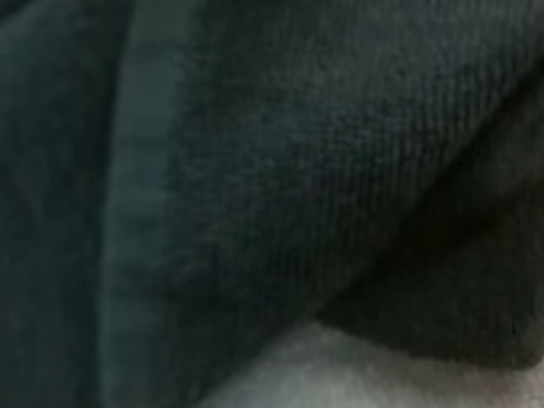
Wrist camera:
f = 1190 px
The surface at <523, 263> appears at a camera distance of 0.279 meters.
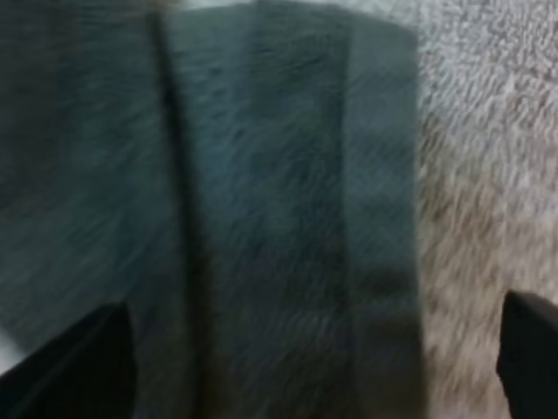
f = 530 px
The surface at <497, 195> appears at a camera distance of 0.168 meters.
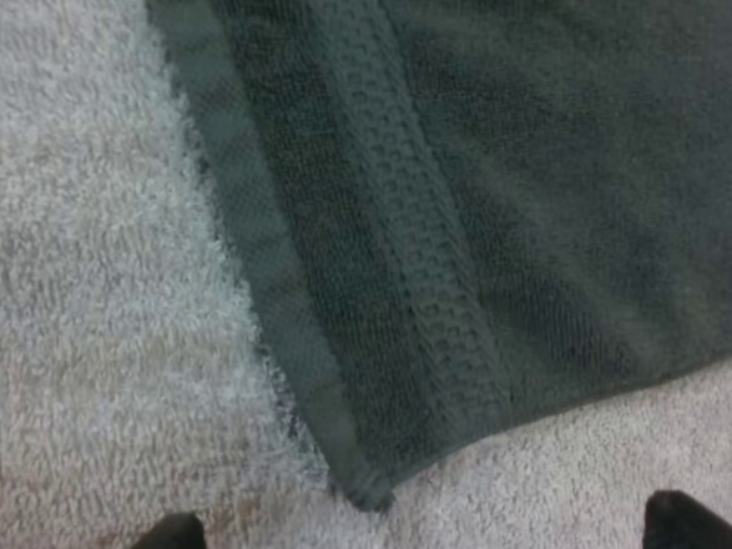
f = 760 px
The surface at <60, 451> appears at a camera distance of 0.166 meters.
